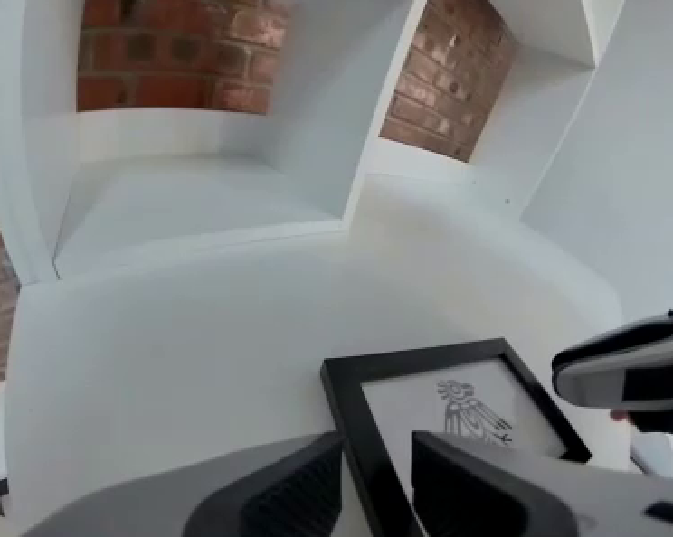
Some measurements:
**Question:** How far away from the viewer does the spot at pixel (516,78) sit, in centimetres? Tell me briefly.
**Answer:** The spot at pixel (516,78) appears at a camera distance of 65.1 cm.

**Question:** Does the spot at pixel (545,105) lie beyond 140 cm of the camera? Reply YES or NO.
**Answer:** NO.

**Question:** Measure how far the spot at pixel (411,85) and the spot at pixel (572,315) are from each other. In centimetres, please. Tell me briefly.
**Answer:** Going straight from the spot at pixel (411,85) to the spot at pixel (572,315) covers 64.3 cm.

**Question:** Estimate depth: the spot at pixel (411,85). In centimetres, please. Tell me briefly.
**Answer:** The spot at pixel (411,85) is at a depth of 62.5 cm.

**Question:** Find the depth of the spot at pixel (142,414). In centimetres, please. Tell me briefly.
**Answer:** From where the picture was taken, the spot at pixel (142,414) is about 10.4 cm away.

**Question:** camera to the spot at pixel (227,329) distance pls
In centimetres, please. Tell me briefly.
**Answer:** From the viewpoint of this photo, the spot at pixel (227,329) is 15.8 cm away.

